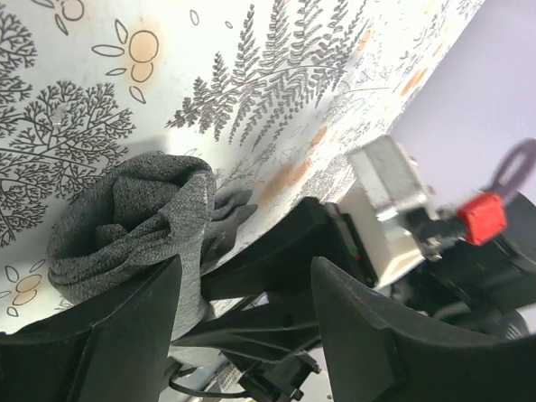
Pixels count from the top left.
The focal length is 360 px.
- How big is the sideways gap from the hand to the cloth located at (151,211), and which way?
- left 35 millimeters
- If we only count the gripper's forward direction, how far is the cloth located at (151,211) from the fingertips?
- approx. 6 millimeters
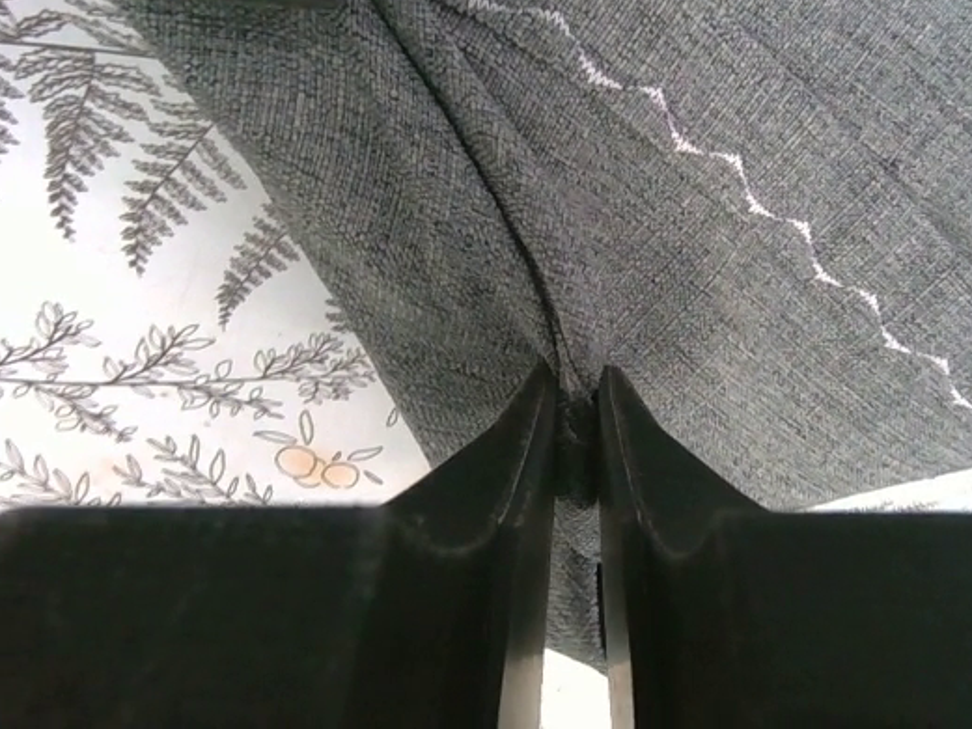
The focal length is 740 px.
- How big is the sideways gap from the hand to the cloth located at (784,127), and which way?
- right 38 millimeters
- If we only count the gripper's forward direction, how far is the cloth located at (784,127) from the fingertips?
- approx. 28 millimeters
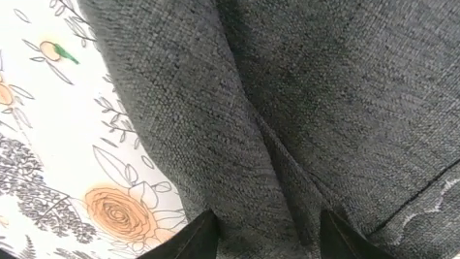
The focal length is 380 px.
- How big is the sideways gap from the hand to the cloth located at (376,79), and which way?
- right 35 millimeters
- If we only count the gripper's forward direction, how far is the cloth from the fingertips?
- approx. 20 millimeters
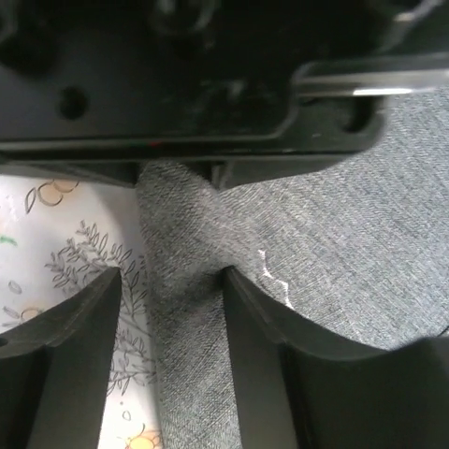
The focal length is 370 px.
- How big is the sideways gap from the hand to the cloth located at (362,243), and which way?
- right 93 millimeters
- If we only count the gripper's forward direction, how far is the cloth located at (362,243) from the fingertips?
- approx. 29 millimeters
